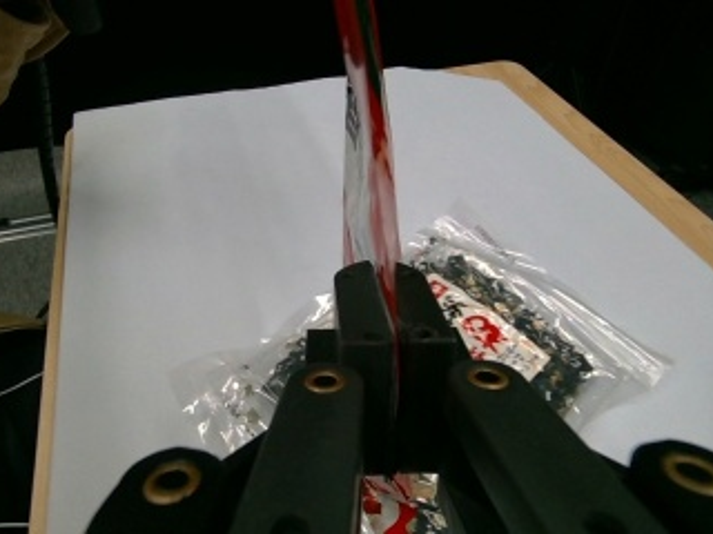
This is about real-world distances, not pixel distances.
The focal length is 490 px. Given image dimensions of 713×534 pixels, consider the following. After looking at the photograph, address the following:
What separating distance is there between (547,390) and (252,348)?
19.4 cm

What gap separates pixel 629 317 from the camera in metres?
0.37

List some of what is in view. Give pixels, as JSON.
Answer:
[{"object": "red bag", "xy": [368, 167]}]

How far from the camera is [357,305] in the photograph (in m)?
0.09

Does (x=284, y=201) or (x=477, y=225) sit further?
(x=284, y=201)

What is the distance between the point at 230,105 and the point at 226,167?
0.12 m

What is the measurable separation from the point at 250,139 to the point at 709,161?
151.5 centimetres

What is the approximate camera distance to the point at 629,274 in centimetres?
40.0

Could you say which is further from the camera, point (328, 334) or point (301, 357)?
point (301, 357)

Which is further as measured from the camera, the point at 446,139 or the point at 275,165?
the point at 446,139

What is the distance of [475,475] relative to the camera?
0.07 metres

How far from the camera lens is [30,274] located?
1.20m

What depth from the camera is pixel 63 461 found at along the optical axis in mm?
279

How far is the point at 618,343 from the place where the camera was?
0.34 meters

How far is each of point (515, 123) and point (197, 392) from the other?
441 millimetres

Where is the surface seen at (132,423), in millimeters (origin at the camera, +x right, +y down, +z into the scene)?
(-140, 98, 295)

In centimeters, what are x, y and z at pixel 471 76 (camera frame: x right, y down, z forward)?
(14.4, -24.1, 61.8)

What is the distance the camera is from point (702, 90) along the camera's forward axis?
1374 millimetres
